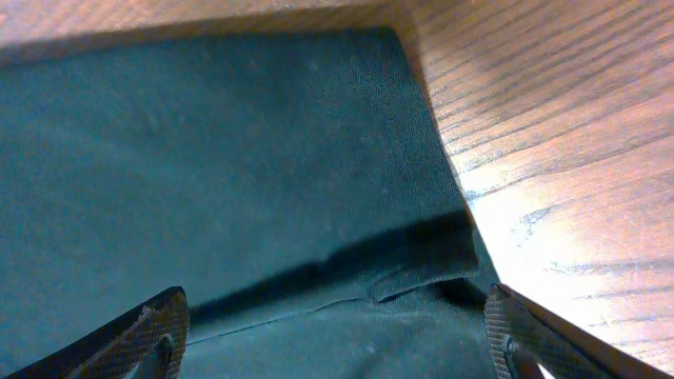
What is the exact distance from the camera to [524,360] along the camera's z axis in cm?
7.6

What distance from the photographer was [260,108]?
15.0 centimetres

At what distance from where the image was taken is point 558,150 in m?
0.14

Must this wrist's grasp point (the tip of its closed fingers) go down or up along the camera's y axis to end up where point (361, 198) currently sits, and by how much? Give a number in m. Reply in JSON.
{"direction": "up", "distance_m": 0.030}

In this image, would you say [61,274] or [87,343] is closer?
[87,343]

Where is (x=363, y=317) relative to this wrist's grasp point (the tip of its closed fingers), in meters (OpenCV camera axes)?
(0.017, 0.037, 0.094)

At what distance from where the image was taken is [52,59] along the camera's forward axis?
0.15m

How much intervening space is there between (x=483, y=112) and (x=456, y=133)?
0.01 meters

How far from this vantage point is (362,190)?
6.30 inches

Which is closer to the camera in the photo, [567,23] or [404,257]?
[567,23]

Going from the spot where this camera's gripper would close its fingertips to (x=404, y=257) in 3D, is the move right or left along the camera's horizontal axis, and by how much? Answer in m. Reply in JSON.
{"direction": "right", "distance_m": 0.034}

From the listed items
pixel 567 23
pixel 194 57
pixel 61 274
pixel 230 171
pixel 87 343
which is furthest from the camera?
pixel 61 274

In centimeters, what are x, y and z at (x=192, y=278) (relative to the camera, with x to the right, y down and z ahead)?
(-8.3, 5.3, 20.0)

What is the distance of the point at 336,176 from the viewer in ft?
0.52

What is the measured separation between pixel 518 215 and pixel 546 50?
70mm

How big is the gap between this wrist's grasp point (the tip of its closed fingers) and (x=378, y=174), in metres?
0.08

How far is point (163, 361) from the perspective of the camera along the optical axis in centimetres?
8.5

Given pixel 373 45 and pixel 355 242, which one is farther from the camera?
pixel 355 242

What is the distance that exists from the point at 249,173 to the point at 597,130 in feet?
0.49

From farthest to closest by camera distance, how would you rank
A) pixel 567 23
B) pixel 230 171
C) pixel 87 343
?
1. pixel 230 171
2. pixel 567 23
3. pixel 87 343

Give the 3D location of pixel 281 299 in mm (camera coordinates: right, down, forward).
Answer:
(-29, 62, 191)

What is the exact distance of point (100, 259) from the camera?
8.03 inches

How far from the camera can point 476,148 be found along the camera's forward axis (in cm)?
14.4

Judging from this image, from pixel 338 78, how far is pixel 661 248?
161 millimetres

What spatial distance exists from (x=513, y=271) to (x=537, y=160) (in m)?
0.06

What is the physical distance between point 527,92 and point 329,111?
78 mm

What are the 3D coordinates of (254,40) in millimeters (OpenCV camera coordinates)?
(-32, -60, 138)
